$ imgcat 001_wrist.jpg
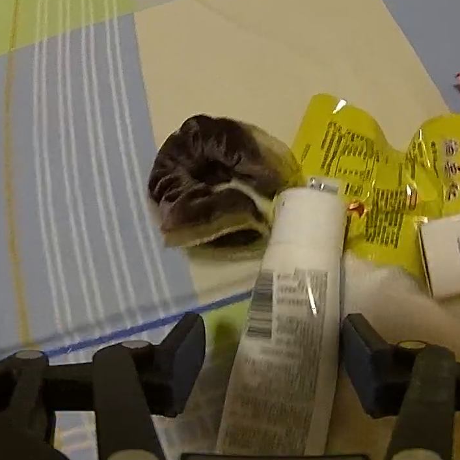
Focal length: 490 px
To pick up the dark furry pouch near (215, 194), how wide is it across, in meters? 0.052m.
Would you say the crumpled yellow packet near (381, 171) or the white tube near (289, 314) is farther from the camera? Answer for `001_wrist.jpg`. The crumpled yellow packet.
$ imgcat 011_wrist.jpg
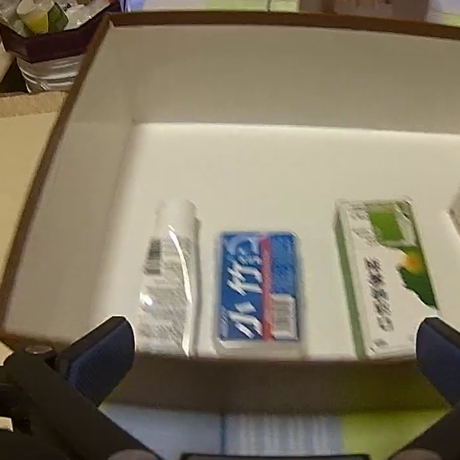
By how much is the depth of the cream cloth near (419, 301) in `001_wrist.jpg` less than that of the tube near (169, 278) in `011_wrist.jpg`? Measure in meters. 0.154m.
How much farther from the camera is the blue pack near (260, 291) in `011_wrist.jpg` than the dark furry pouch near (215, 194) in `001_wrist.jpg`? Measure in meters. 0.120m.
